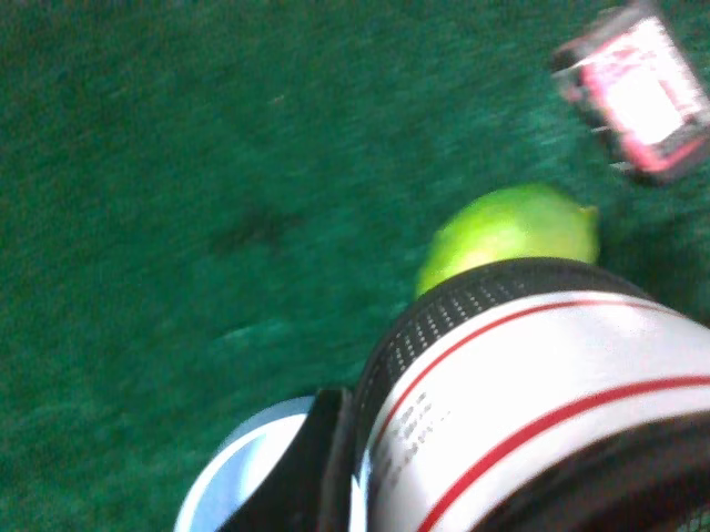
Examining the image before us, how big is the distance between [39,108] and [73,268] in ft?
0.250

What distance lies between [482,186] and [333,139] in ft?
0.259

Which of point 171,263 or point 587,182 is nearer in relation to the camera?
point 171,263

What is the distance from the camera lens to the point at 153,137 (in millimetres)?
322

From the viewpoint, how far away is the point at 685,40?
34.8 cm

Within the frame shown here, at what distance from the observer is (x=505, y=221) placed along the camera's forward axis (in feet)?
0.967

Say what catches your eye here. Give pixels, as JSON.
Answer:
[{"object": "cup", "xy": [533, 399]}]

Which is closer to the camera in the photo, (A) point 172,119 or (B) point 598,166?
(A) point 172,119

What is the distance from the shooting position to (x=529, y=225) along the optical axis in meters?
0.292

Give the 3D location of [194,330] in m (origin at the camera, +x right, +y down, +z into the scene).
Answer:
(-0.082, 0.030, 0.331)

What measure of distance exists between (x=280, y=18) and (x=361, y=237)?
0.368 ft

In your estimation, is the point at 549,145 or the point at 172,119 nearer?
the point at 172,119

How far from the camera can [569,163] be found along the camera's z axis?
0.346 m

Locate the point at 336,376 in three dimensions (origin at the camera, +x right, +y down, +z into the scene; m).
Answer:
(-0.012, 0.054, 0.341)

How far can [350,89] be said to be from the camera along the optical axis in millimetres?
331

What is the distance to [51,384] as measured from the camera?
0.325 metres

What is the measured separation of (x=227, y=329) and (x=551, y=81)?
205 millimetres

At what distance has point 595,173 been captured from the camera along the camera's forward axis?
0.348 metres
